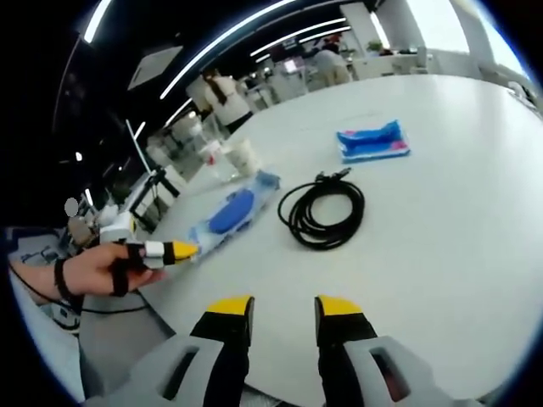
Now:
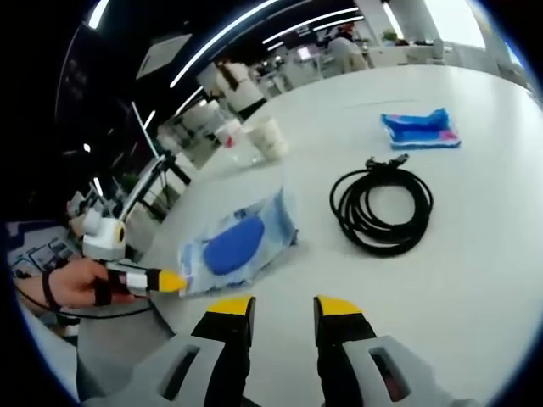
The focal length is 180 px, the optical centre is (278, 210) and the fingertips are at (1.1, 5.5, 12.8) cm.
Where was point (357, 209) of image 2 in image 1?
[303, 215]
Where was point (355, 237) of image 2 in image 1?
[300, 238]
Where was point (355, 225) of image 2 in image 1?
[302, 228]
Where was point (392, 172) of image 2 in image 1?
[335, 184]
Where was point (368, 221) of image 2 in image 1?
[309, 224]
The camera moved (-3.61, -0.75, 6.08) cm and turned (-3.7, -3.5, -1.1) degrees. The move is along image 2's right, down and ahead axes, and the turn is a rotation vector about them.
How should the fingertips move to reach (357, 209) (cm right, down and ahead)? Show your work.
Match in image 1: (303, 215)
Lens distortion: too large to triangulate
Depth by eye ≈ 18.0 cm
Right of the camera ≈ 8.4 cm
Down from the camera ≈ -0.2 cm
Offset = (right, down, depth) − fingertips = (8.4, -0.2, 18.0) − (1.1, 5.5, 12.8) = (7.3, -5.7, 5.2) cm
Between the fingers? no
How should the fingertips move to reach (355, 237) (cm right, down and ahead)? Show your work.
Match in image 1: (300, 238)
Lens distortion: too large to triangulate
Depth by eye ≈ 16.2 cm
Right of the camera ≈ 7.5 cm
Down from the camera ≈ 2.6 cm
Offset = (right, down, depth) − fingertips = (7.5, 2.6, 16.2) − (1.1, 5.5, 12.8) = (6.4, -2.9, 3.4) cm
Between the fingers? no
